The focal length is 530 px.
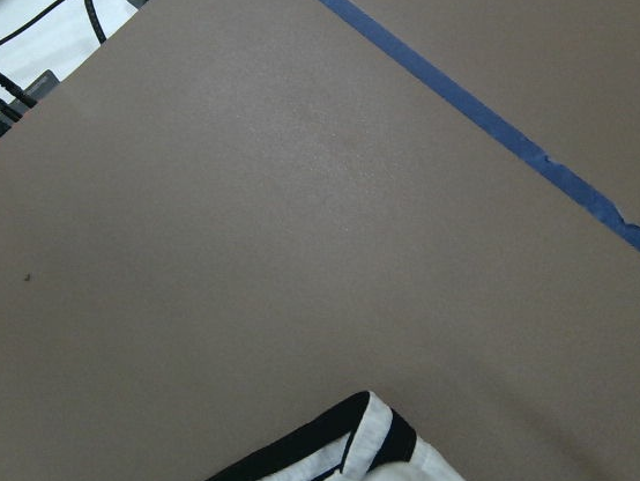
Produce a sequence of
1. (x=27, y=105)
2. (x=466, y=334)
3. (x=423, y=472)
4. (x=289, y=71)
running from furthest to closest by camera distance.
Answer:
(x=27, y=105) → (x=289, y=71) → (x=466, y=334) → (x=423, y=472)

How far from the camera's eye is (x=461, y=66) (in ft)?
0.867

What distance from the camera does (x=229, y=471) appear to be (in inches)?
8.97

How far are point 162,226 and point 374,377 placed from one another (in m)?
0.129

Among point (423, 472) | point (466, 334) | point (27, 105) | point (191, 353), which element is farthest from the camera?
point (27, 105)

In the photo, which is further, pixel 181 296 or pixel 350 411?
pixel 181 296

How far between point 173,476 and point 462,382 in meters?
0.132

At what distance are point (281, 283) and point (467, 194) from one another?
0.314ft

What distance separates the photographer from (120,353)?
0.843ft

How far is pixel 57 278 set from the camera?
0.274 m

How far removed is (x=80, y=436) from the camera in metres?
0.250

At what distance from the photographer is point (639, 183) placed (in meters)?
0.234

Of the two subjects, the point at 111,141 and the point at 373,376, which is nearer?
the point at 373,376

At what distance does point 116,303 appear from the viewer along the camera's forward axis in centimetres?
26.4

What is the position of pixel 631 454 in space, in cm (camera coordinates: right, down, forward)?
(12.1, 8.3, 20.7)

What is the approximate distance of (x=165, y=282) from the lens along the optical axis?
0.262 metres

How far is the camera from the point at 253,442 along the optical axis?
234 mm

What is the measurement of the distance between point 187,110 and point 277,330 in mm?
129

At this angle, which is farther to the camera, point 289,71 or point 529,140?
point 289,71

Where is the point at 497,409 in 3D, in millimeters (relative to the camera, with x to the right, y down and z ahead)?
(73, 70, 220)

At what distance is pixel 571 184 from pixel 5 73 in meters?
0.418

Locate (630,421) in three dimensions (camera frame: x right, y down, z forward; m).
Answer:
(0.122, 0.071, 0.210)
